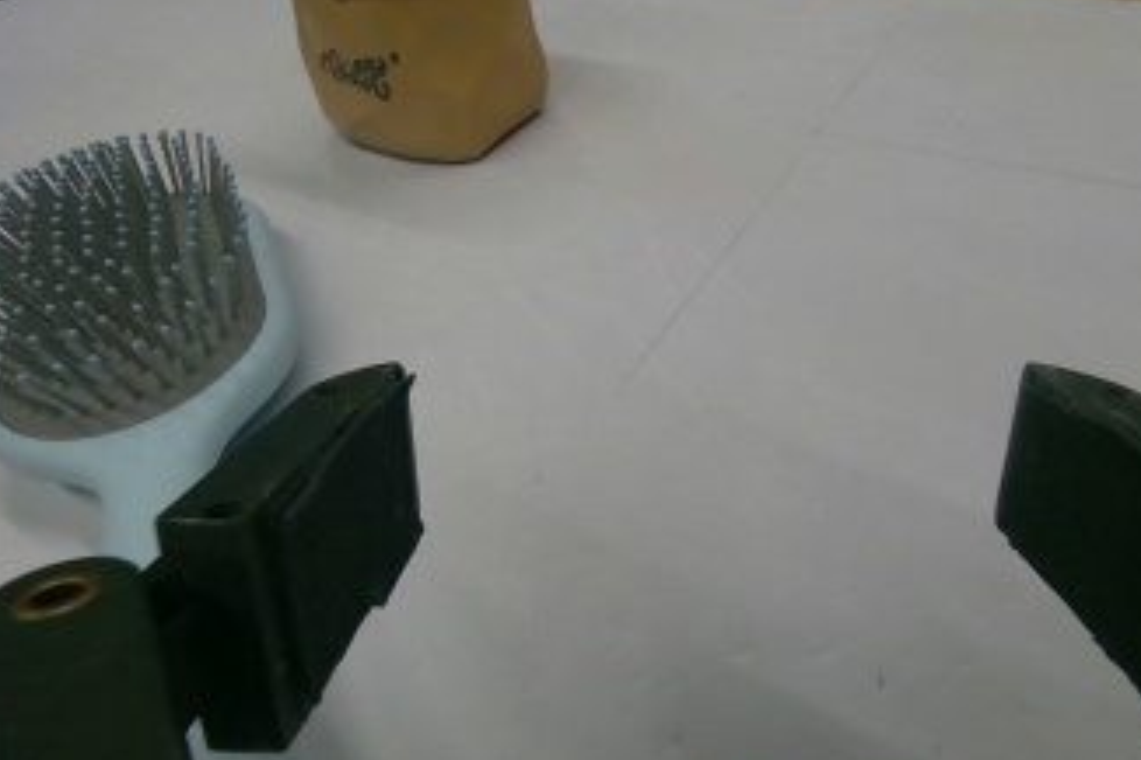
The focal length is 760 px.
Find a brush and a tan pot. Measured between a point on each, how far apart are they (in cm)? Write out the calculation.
Brush: pixel (110, 306), depth ≈ 16.9 cm
Tan pot: pixel (418, 40), depth ≈ 23.4 cm
Difference in the image plane ≈ 10.2 cm
Depth difference = 23.4 - 16.9 = 6.5 cm
Total distance = √(difference in the image plane² + depth difference²) = √(10.2² + 6.5²) = 12.1 cm
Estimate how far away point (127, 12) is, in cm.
41.5
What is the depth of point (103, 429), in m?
0.159
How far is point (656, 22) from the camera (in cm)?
34.4
